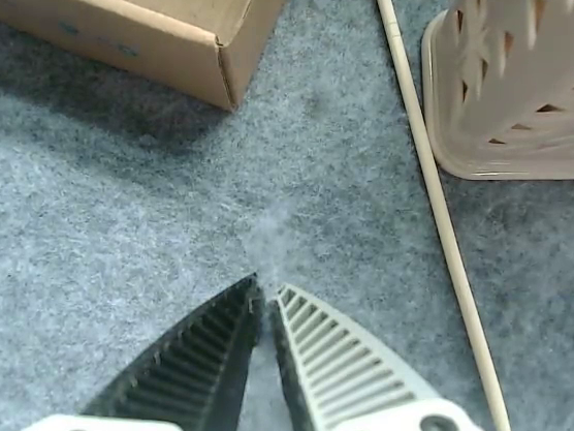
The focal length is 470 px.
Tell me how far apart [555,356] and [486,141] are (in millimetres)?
87

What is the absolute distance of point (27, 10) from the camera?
0.167 m

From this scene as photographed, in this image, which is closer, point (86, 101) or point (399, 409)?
point (399, 409)

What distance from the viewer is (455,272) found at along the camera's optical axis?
0.178m

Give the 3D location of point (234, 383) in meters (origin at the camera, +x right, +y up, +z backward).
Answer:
(-0.012, -0.037, -0.103)

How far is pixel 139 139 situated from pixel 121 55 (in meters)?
0.032

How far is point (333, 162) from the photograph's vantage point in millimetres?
186

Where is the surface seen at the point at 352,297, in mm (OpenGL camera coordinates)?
(25, -31, -178)

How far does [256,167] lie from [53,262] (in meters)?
0.086

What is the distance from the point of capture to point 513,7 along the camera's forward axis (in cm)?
12.3

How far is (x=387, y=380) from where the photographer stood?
90mm

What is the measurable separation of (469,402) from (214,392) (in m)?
0.119

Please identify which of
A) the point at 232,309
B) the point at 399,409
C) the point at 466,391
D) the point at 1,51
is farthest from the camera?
the point at 1,51

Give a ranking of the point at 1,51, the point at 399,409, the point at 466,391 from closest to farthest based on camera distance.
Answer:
the point at 399,409, the point at 466,391, the point at 1,51

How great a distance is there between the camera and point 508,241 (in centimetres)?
18.2

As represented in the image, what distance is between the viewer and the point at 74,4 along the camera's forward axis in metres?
0.146

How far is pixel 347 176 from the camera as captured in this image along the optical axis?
185mm

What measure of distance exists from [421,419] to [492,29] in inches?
4.45

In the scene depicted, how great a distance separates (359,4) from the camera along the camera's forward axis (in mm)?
197

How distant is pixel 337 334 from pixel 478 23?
108mm

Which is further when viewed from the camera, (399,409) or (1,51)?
(1,51)

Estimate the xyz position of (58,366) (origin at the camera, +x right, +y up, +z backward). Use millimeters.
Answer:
(-84, -56, -173)

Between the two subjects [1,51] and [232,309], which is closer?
[232,309]
